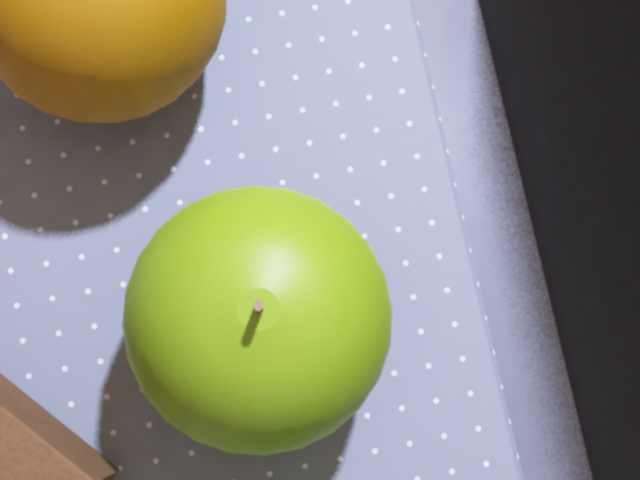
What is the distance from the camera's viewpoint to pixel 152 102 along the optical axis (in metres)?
0.295

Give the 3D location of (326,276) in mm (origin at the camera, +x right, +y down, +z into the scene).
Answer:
(2, 9, 264)

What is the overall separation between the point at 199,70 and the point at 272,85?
0.041 metres

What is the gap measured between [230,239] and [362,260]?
35mm

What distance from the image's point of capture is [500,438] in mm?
324

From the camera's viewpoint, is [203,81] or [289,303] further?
[203,81]

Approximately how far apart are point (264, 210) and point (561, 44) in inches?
30.30

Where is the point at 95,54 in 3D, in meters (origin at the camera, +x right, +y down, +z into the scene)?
(-0.058, -0.048, 0.274)

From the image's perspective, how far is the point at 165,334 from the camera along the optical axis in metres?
0.263

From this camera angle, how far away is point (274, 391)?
0.260 metres

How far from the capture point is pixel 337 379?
26.6 cm

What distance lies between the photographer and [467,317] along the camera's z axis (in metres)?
0.329

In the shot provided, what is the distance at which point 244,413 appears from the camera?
0.861 feet

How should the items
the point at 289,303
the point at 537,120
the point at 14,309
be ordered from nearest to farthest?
the point at 289,303 < the point at 14,309 < the point at 537,120

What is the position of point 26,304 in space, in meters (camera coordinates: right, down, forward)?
(-0.089, 0.020, 0.322)

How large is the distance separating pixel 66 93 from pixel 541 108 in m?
0.851

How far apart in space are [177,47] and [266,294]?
7.3cm

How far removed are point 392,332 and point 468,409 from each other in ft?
0.108

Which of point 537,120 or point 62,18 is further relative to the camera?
point 537,120

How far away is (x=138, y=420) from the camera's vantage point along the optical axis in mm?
319

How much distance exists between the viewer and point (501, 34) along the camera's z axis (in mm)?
1164

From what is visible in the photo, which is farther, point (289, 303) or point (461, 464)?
point (461, 464)

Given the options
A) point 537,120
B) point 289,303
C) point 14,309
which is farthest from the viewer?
point 537,120
